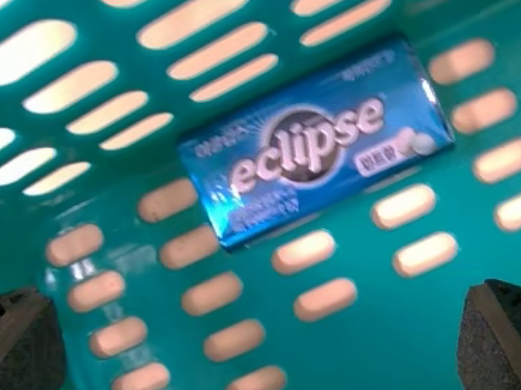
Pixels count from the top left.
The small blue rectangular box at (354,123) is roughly 37 mm across.
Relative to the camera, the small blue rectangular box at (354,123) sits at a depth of 162 mm.
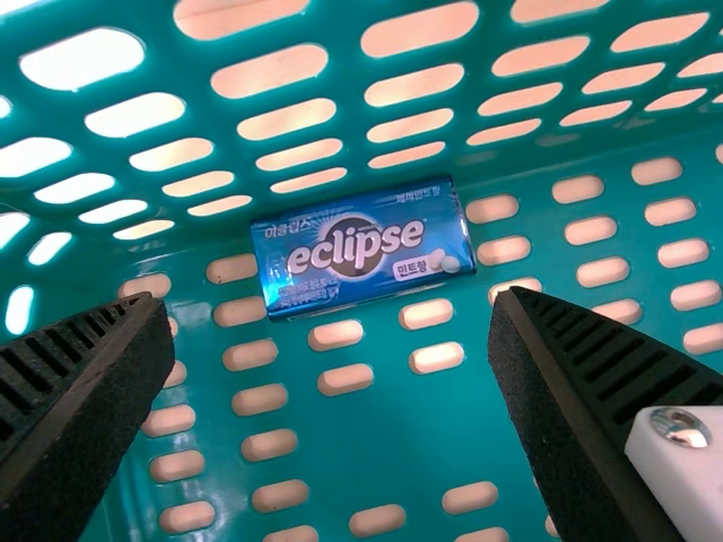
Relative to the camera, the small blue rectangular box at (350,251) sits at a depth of 158 mm.
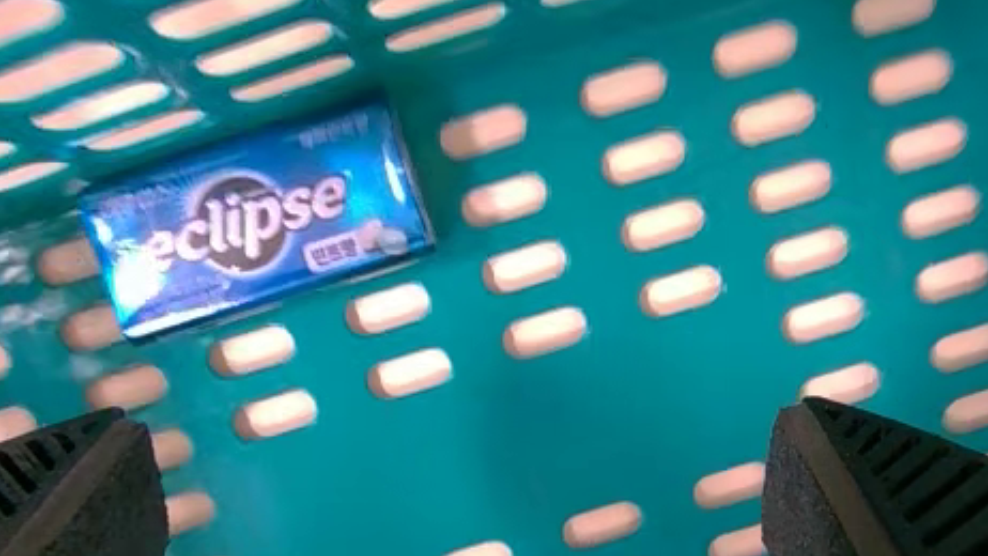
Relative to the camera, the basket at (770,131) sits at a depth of 214 mm.
